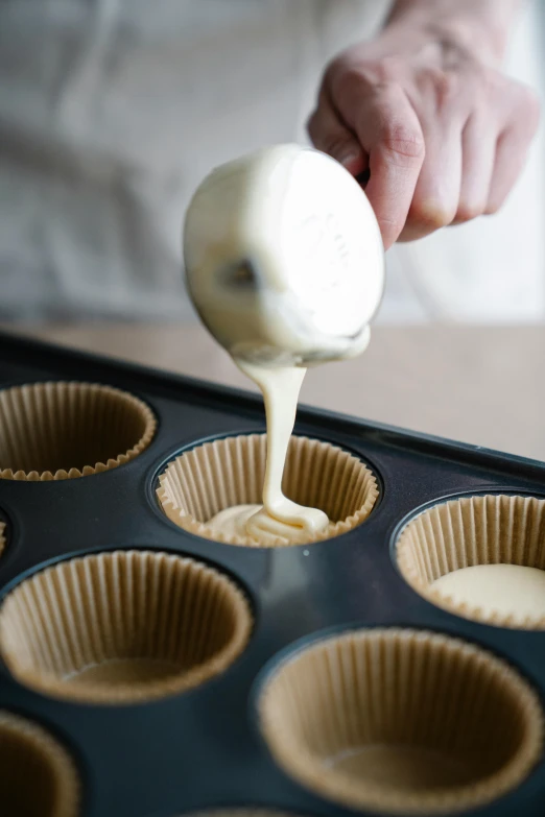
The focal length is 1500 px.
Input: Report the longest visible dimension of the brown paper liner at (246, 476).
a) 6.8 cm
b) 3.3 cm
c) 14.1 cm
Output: a
